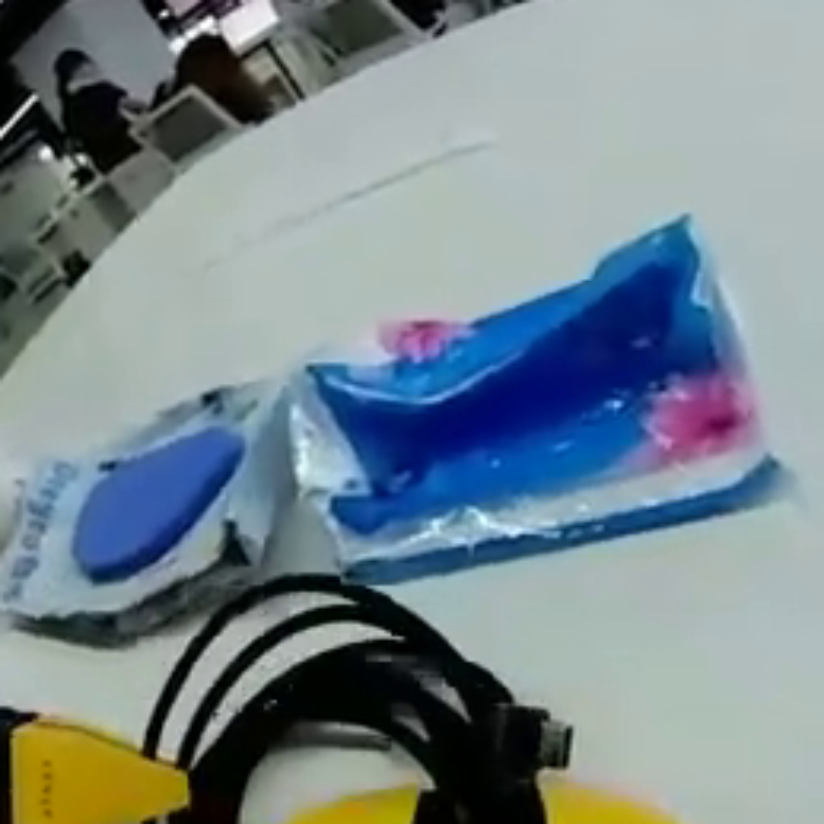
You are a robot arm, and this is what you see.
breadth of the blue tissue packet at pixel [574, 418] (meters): 0.13
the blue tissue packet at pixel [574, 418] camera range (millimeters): 192
